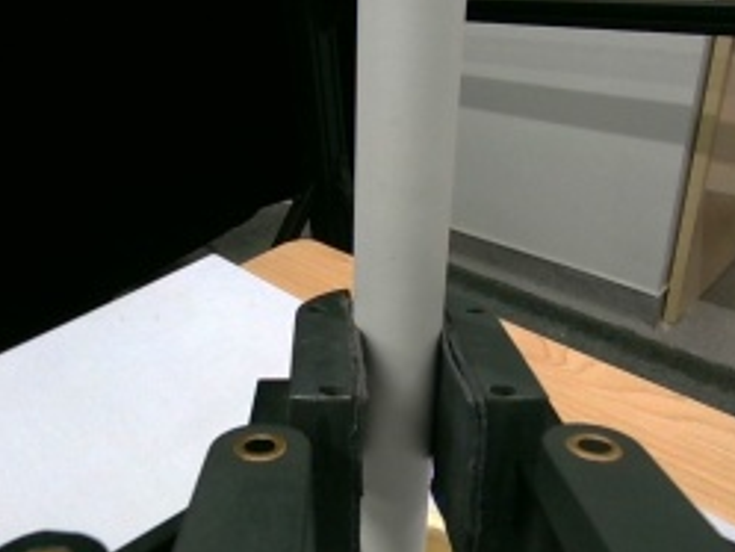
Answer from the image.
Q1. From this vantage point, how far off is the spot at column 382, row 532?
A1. The camera is 10.4 cm from the spot at column 382, row 532.

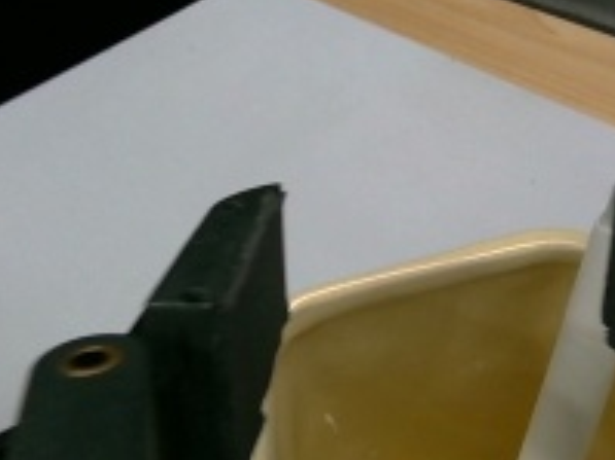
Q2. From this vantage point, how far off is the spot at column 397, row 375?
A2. The camera is 15.8 cm from the spot at column 397, row 375.

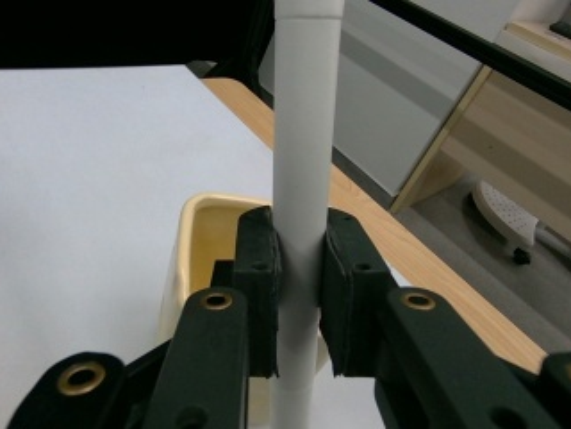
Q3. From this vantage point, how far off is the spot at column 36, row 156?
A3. The camera is 33.2 cm from the spot at column 36, row 156.

